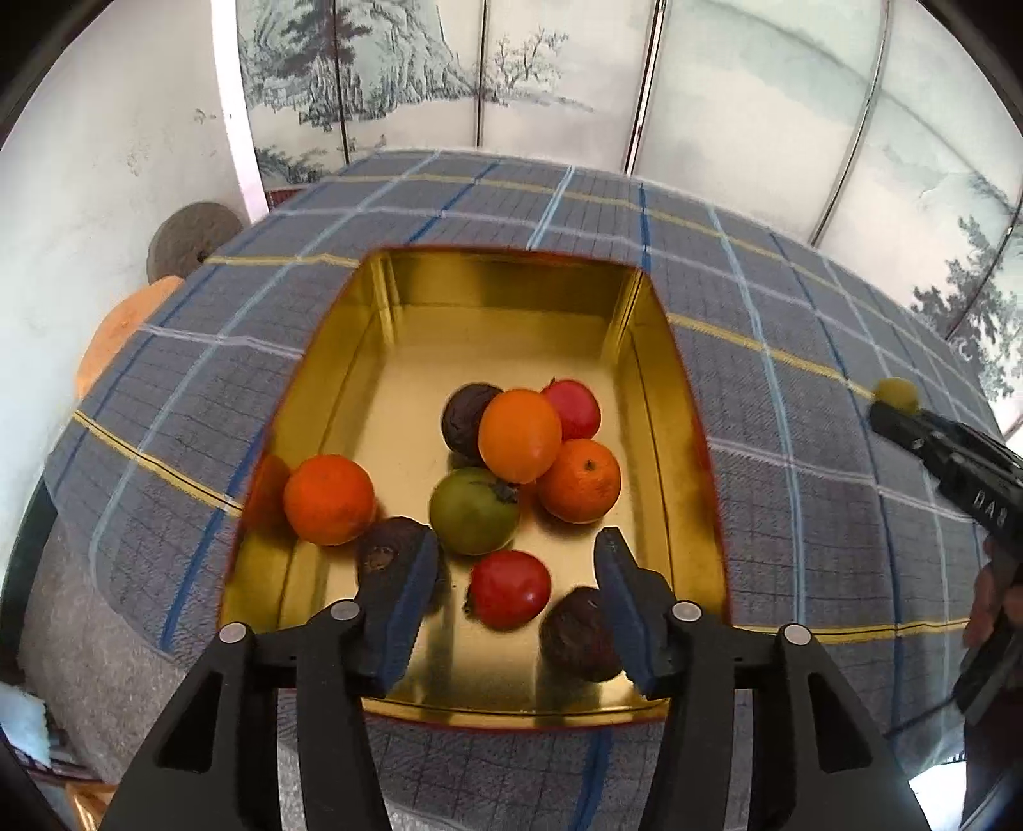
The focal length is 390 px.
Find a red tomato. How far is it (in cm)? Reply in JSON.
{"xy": [509, 587], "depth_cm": 13.3}
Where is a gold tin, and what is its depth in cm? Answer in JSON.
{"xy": [504, 307], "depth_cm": 25.4}
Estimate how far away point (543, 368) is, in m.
0.229
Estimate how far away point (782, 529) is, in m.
0.177
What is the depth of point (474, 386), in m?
0.181
